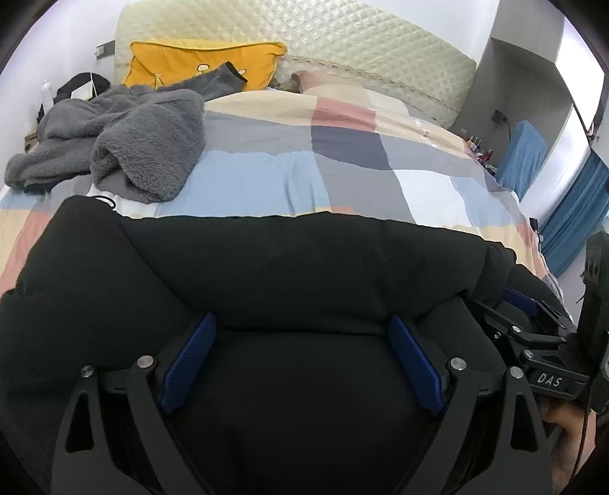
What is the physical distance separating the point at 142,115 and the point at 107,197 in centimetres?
14.3

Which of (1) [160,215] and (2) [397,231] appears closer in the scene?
(2) [397,231]

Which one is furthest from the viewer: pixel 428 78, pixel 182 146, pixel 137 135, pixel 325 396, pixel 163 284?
pixel 428 78

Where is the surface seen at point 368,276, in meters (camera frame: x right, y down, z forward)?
(0.033, 0.013, 0.114)

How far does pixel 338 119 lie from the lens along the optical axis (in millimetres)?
531

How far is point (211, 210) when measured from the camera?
11.59 inches

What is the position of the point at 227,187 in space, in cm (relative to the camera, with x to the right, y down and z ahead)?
(-11.1, -9.4, 32.5)

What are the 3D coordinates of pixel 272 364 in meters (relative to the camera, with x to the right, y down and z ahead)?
(-0.014, 0.052, 0.099)

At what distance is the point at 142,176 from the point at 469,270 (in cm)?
37.3

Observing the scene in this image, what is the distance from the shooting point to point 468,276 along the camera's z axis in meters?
0.12

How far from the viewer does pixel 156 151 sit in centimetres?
27.3

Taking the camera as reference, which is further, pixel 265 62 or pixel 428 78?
pixel 428 78

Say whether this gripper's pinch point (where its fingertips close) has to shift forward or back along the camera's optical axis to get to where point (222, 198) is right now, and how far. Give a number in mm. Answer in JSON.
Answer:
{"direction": "forward", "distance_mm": 179}

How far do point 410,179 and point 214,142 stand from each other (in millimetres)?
403

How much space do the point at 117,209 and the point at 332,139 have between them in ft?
1.47

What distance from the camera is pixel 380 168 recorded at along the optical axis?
17.77 inches

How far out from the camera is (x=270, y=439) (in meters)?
0.07

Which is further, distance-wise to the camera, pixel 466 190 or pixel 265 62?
pixel 265 62

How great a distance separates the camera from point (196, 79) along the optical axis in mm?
534

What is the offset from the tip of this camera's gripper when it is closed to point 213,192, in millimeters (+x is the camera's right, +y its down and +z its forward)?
(-127, -119, 183)

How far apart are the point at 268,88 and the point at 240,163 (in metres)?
0.55

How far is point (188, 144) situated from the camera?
1.068 feet

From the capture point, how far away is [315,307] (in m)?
0.11

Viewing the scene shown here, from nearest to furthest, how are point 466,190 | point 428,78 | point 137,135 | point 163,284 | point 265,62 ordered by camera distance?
1. point 163,284
2. point 137,135
3. point 466,190
4. point 265,62
5. point 428,78

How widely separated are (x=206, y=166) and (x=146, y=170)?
0.351ft

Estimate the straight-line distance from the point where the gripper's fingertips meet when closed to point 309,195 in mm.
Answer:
232

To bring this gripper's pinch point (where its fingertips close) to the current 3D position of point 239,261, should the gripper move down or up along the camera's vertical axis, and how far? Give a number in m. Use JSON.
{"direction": "up", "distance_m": 0.030}
